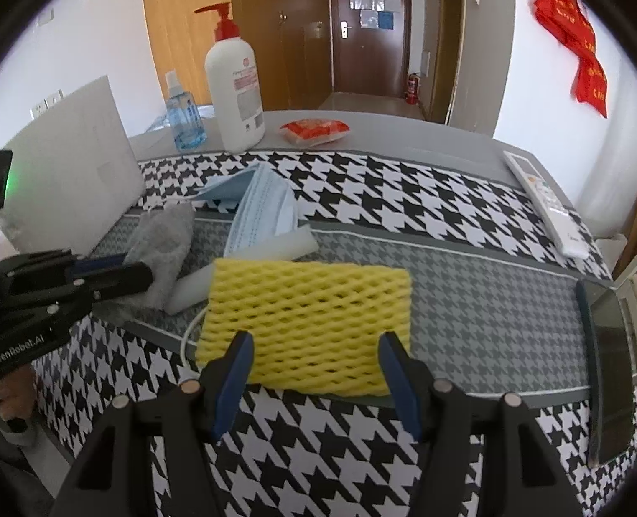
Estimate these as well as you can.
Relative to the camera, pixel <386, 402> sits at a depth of 0.111 m.
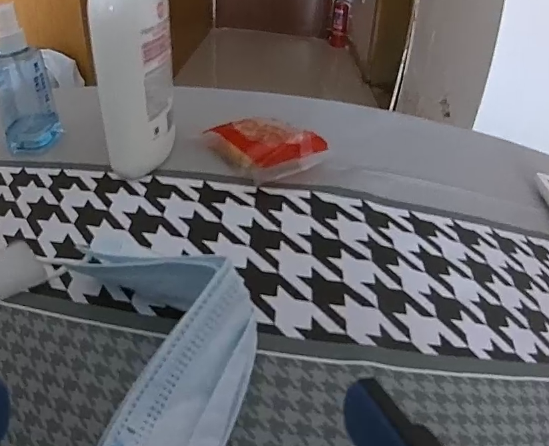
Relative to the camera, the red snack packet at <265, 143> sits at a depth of 0.278 m.
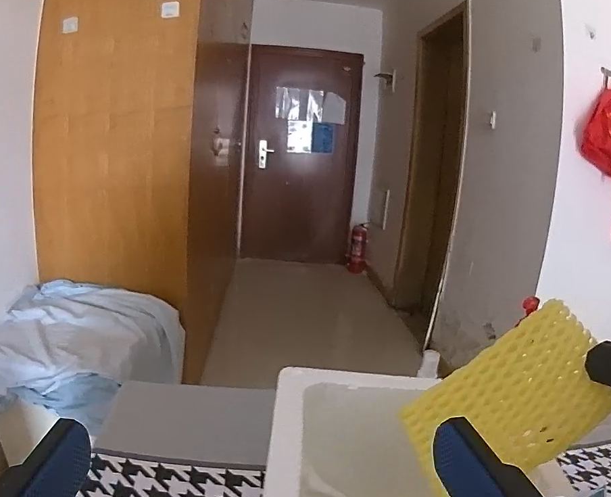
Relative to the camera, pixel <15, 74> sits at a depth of 1.036 m.
